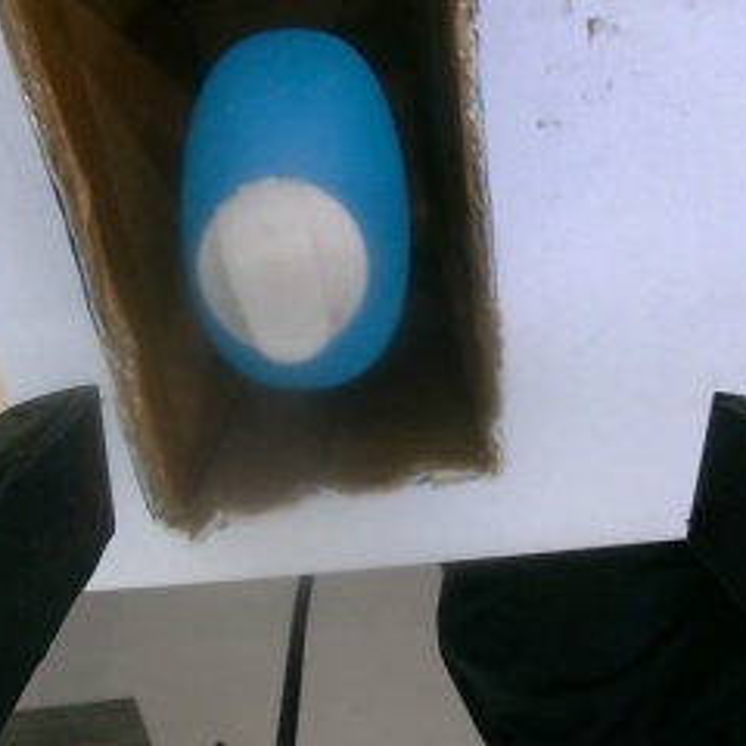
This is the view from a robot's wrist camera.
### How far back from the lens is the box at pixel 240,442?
Seen from the camera, the box at pixel 240,442 lies at a depth of 8.6 in.

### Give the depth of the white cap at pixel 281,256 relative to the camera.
In camera coordinates, the white cap at pixel 281,256 has a depth of 4.8 in.

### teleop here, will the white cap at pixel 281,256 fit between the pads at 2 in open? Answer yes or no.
Yes.

